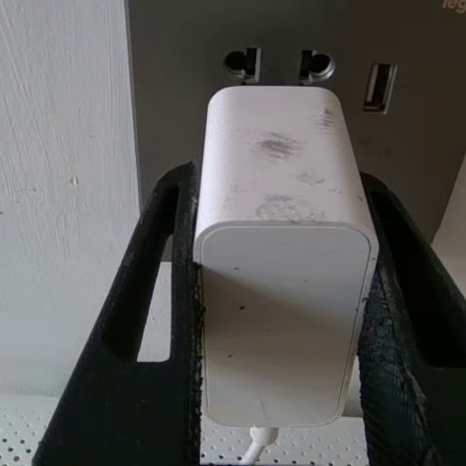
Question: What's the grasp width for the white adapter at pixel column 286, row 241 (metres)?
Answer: 0.030

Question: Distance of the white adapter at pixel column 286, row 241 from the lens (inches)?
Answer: 3.8

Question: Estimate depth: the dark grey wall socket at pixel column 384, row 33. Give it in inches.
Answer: 5.2

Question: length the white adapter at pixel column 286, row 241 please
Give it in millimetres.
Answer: 71

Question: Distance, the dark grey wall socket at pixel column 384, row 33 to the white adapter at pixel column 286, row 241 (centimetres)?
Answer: 6.2

